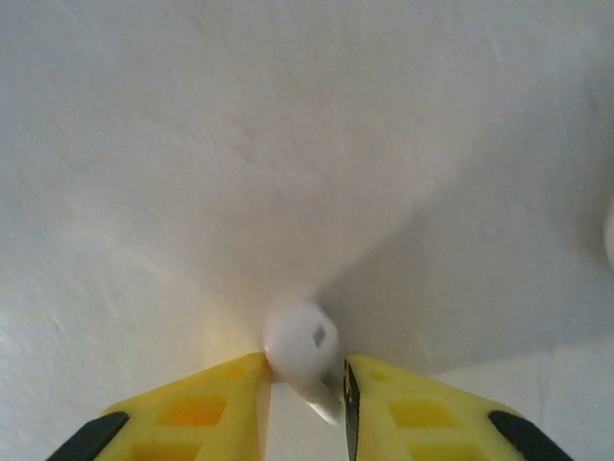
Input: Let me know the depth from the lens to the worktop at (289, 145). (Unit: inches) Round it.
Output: Roughly 3 in.
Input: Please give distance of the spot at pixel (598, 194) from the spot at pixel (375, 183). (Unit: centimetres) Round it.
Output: ~4 cm
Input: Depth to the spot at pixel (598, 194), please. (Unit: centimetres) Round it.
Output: Roughly 8 cm from the viewpoint.
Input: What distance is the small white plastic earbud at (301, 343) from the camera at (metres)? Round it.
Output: Somewhere near 0.09 m.
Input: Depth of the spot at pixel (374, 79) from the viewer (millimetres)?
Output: Close to 70 mm.
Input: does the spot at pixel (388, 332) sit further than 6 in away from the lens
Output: No
